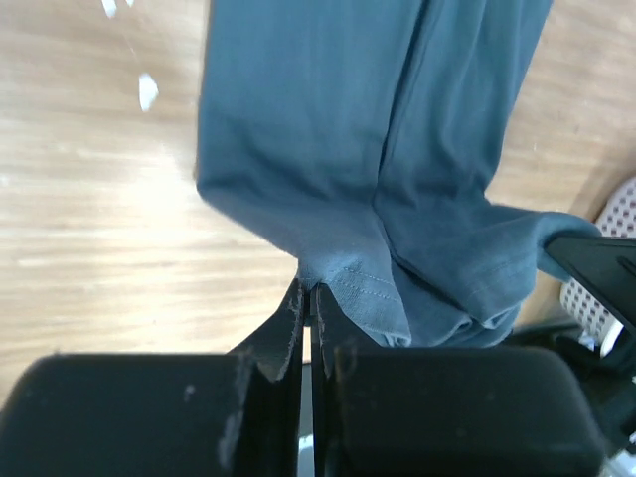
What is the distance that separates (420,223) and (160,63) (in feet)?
0.636

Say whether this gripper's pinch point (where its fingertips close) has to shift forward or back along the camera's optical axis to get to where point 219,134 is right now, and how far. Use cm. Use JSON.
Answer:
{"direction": "forward", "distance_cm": 8.0}

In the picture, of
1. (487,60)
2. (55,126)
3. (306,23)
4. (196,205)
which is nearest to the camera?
(55,126)

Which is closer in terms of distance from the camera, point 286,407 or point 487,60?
point 286,407

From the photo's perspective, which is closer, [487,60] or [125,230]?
[125,230]

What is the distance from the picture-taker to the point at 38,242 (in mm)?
221

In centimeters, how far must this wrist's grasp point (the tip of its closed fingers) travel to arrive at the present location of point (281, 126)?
12.9

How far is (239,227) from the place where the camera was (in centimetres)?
26.9

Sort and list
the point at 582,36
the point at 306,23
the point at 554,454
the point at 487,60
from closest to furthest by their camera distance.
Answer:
the point at 554,454
the point at 306,23
the point at 487,60
the point at 582,36

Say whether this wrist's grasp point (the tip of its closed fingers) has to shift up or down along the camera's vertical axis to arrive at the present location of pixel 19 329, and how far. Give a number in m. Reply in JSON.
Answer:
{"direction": "down", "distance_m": 0.037}

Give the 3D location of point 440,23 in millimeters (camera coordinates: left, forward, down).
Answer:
(-78, 248, -139)

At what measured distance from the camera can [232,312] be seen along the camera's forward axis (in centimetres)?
30.2

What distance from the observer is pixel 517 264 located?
217 mm

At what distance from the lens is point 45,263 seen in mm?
228

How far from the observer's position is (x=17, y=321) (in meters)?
0.238

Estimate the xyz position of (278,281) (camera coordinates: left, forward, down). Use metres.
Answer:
(0.031, 0.306, 0.032)

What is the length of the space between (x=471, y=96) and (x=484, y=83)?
0.013m

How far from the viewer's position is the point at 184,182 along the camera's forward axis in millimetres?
238

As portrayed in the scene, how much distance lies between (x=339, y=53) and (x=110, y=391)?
0.786ft

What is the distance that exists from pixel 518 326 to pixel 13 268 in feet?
1.708

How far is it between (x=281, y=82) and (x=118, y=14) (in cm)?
8.8

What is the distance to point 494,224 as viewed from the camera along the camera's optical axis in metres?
0.255

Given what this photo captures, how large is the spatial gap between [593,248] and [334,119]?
0.567ft

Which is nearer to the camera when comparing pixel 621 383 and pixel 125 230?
pixel 125 230

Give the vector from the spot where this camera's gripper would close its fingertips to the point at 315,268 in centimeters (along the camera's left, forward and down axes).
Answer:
(-0.2, 0.7, -0.7)

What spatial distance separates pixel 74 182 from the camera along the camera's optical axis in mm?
213

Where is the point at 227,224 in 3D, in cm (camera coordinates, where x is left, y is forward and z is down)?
(6.2, 26.4, -1.1)
